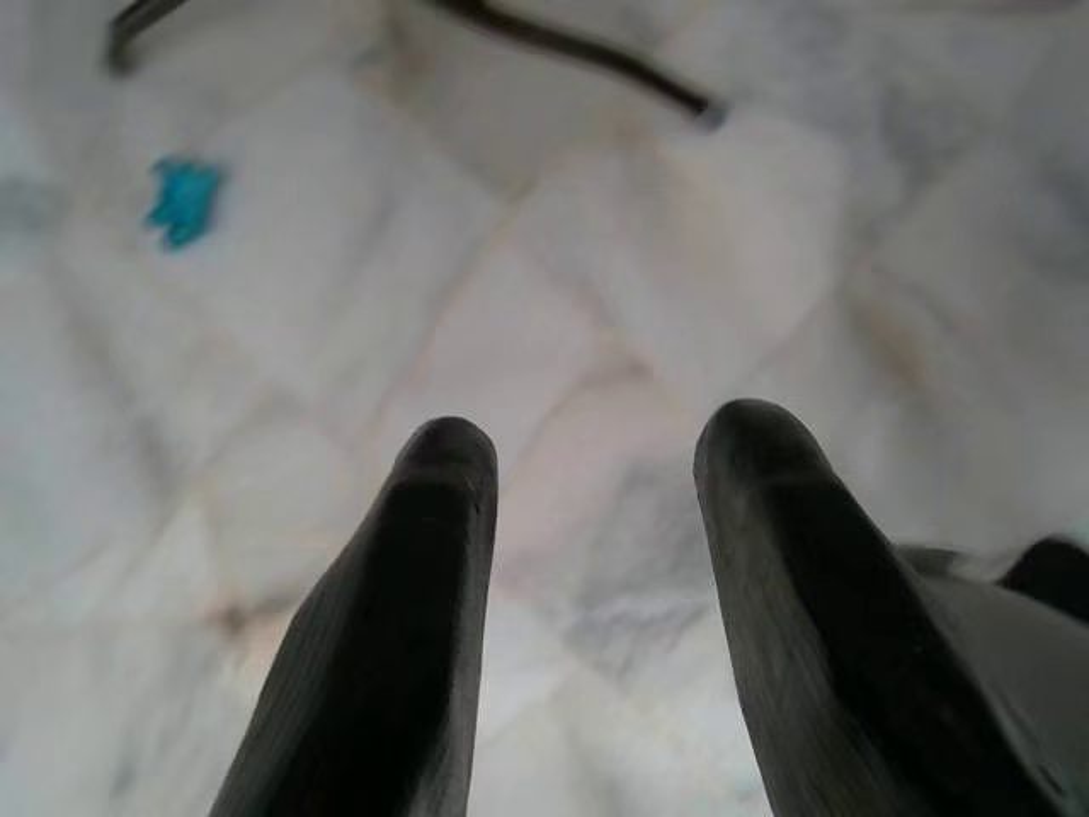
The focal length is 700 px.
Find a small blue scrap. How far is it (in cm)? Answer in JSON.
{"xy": [191, 182], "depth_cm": 80.4}
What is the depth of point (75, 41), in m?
0.834
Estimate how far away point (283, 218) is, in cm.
78.6
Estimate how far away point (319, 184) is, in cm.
78.5
